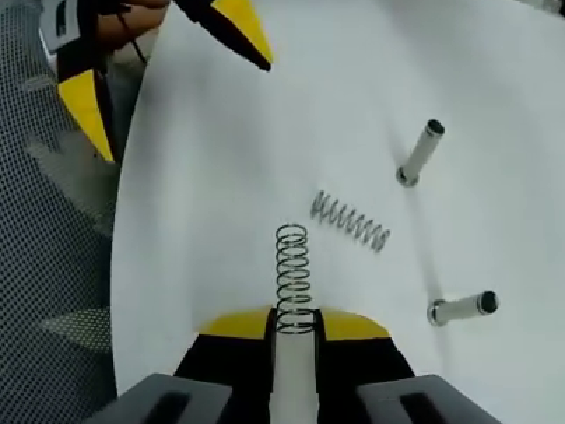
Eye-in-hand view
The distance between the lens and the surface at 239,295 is 6.9 in.
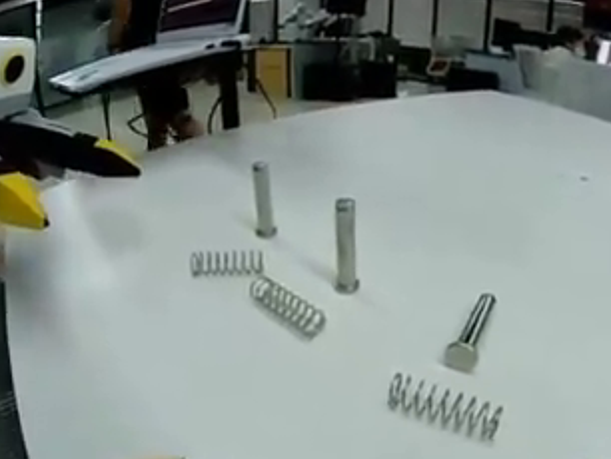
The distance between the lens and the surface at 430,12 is 195.1 in.
